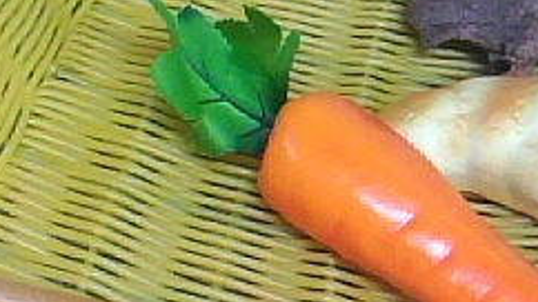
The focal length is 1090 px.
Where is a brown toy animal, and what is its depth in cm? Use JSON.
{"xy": [519, 9], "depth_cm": 38.4}
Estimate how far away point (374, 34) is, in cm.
40.5
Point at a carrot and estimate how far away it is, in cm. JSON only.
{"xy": [345, 178], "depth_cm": 31.3}
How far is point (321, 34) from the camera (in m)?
0.40
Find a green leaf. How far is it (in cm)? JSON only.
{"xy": [223, 72], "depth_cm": 34.6}
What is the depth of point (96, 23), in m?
0.40
